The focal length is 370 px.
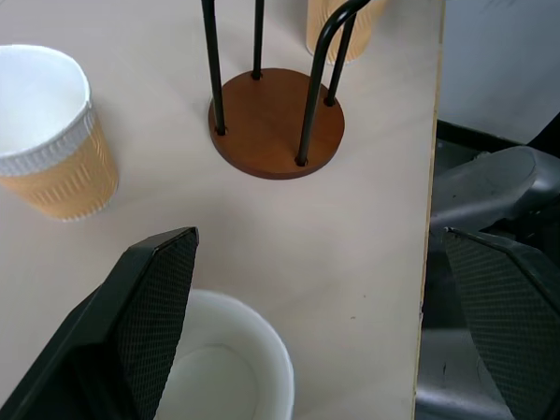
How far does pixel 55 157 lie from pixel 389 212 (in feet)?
0.688

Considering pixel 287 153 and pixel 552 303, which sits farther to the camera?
pixel 287 153

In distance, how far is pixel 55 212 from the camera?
224 mm

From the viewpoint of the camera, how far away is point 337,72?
25.9 centimetres

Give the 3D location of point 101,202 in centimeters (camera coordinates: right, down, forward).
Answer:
(-11.6, -0.5, 23.9)

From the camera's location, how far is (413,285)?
0.805 ft

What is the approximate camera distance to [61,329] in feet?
0.204

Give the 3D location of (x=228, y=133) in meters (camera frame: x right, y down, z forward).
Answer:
(-0.038, -0.057, 0.275)

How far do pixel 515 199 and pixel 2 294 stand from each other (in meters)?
0.455

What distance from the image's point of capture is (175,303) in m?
0.087

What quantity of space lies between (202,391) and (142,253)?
142 mm

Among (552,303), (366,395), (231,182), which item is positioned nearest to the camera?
(552,303)

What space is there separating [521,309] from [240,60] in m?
0.303

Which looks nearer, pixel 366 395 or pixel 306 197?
pixel 366 395

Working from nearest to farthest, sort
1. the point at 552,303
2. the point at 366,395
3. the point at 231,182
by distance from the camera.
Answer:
the point at 552,303
the point at 366,395
the point at 231,182

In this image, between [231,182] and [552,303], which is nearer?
[552,303]

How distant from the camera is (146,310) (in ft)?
0.229

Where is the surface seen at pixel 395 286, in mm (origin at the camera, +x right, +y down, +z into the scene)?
(77, 51, 244)

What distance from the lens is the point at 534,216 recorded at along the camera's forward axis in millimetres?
390

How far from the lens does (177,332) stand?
0.290 ft

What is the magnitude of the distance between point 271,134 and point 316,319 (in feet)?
0.448

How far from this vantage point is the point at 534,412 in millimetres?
67

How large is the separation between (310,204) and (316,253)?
3.6 cm
